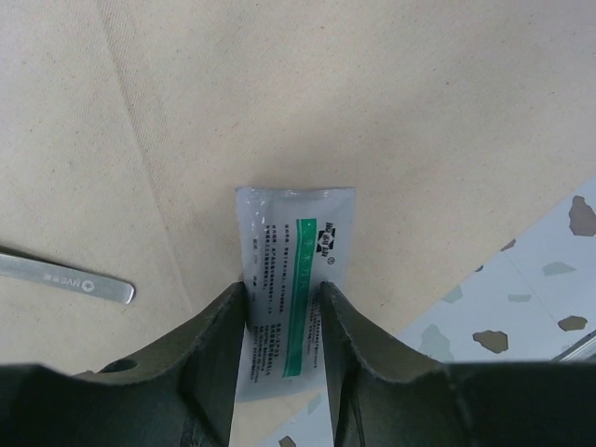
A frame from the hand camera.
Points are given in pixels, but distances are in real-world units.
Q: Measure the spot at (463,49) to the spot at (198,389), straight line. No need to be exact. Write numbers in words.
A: Fourteen centimetres.
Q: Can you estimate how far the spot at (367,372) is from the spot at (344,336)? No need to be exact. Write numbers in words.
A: Three centimetres.
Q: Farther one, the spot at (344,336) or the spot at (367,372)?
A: The spot at (344,336).
